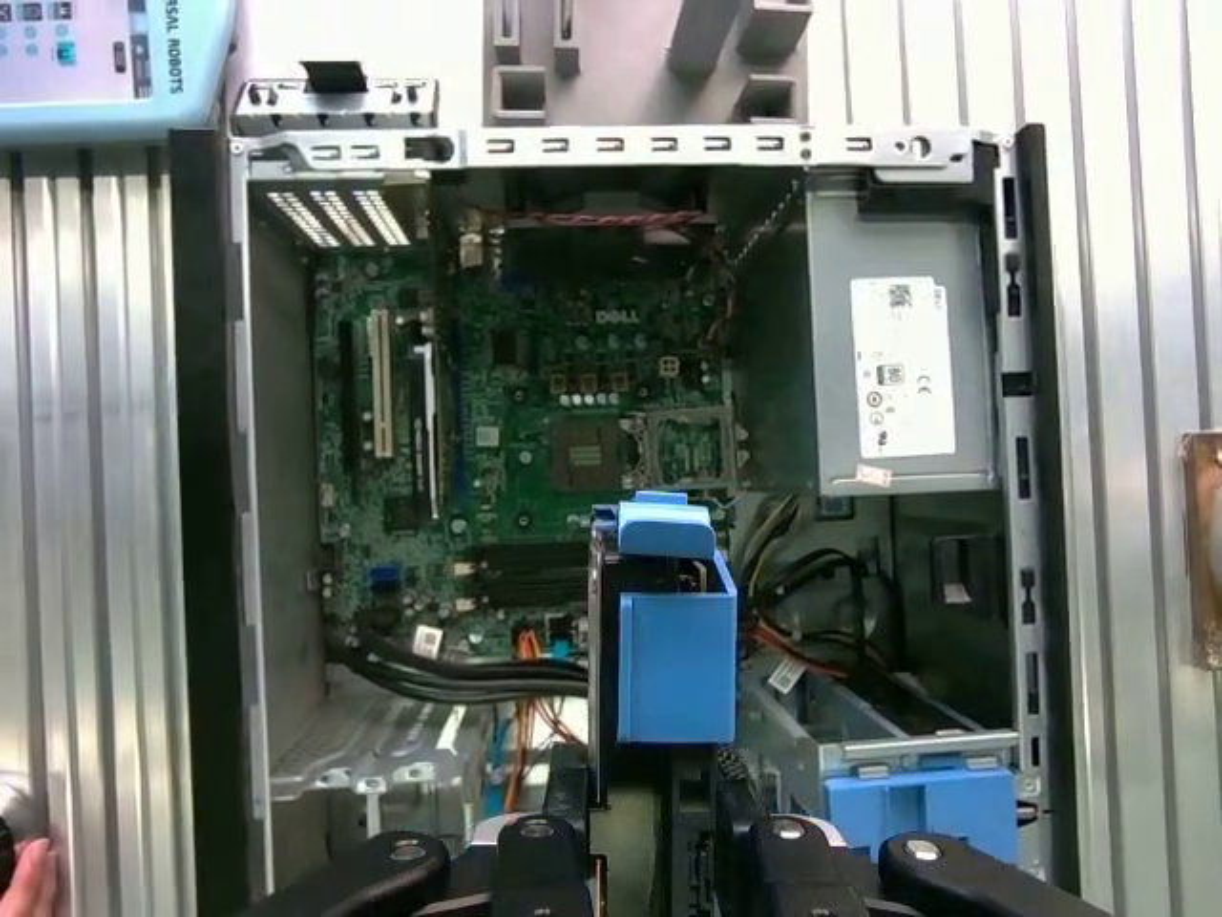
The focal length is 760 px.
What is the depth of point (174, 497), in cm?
45.3
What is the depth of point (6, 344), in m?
0.45
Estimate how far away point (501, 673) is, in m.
0.38
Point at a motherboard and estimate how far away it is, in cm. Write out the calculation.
Pixel: (524, 381)
Endpoints: (319, 444), (739, 437)
Apparent span = sqrt((739 - 319)^2 + (444 - 437)^2) = 420 px
Physical span: about 24.6 cm
Distance = focal length * physical span / apparent span = 760 * 24.6 / 420 = 44.5 cm
